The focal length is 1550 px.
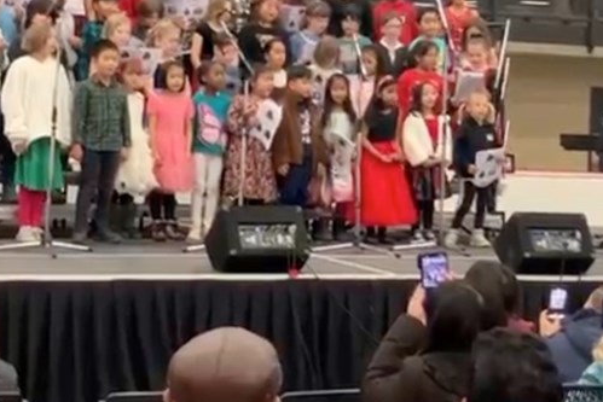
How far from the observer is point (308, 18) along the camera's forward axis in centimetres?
934

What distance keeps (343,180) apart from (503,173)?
107 centimetres

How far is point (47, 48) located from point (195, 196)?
1.24m

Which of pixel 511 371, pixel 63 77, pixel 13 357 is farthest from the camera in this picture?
pixel 63 77

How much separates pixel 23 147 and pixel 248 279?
66.4 inches

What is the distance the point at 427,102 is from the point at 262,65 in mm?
1004

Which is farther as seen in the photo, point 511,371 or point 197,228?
point 197,228

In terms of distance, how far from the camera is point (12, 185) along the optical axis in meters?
8.53

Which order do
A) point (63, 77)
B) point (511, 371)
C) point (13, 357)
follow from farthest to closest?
point (63, 77), point (13, 357), point (511, 371)

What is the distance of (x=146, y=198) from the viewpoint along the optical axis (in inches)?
357

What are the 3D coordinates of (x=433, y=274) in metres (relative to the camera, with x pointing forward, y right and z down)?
(5.02, 0.43, 0.24)

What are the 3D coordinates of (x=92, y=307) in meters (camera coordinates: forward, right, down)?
(6.62, -0.88, 0.45)

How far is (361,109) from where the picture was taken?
922cm

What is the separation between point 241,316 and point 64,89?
71.7 inches

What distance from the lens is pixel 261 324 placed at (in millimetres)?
6925

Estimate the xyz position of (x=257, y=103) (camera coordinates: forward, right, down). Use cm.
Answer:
(858, -24, -54)

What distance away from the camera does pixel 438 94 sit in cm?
918

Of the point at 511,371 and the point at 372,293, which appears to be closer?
the point at 511,371

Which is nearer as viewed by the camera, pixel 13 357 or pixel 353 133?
pixel 13 357

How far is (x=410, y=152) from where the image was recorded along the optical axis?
29.7ft

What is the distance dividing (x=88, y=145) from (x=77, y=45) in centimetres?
75

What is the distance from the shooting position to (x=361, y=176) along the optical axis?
9161 mm

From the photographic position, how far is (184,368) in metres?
2.52
